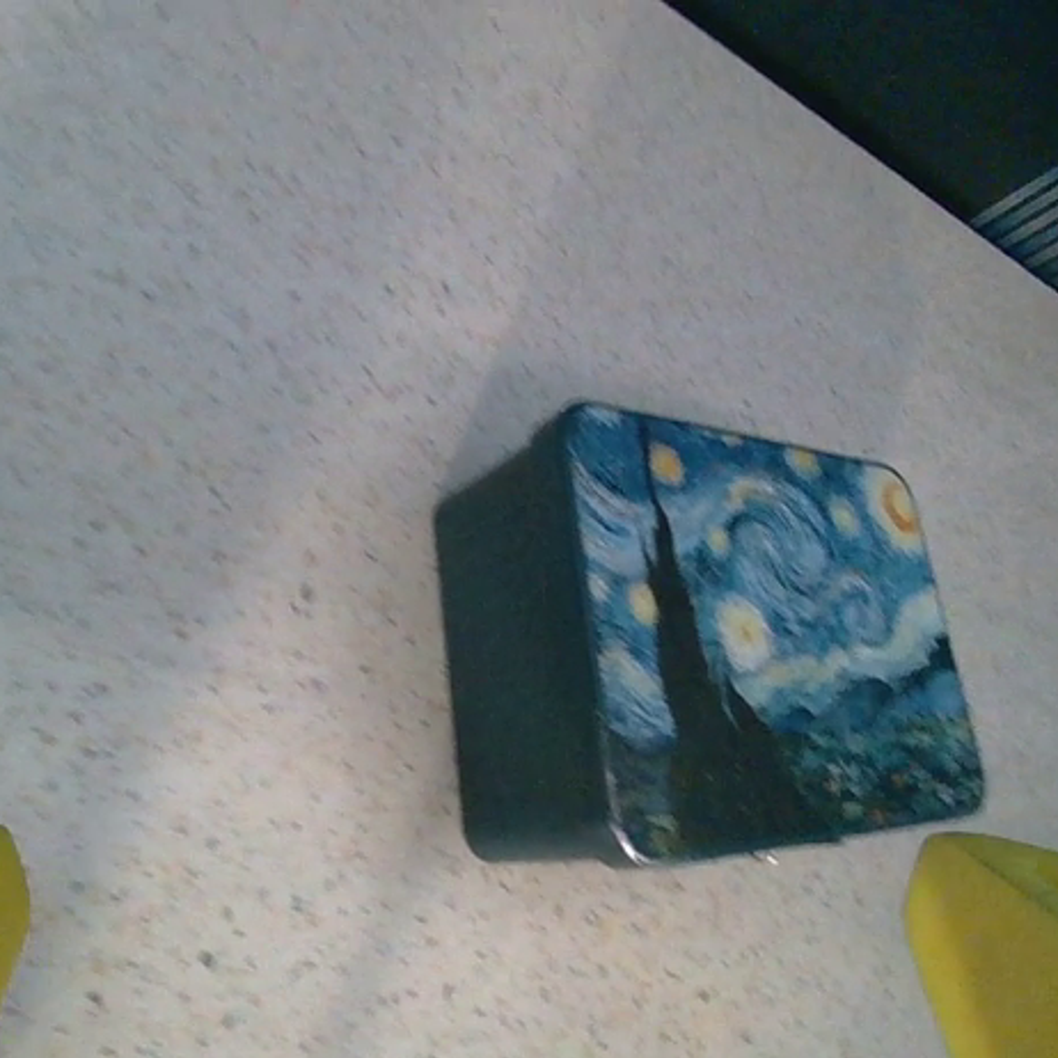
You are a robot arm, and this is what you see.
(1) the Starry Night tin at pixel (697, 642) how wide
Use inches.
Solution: 5.0
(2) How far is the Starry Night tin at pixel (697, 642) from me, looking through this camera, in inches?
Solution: 9.9
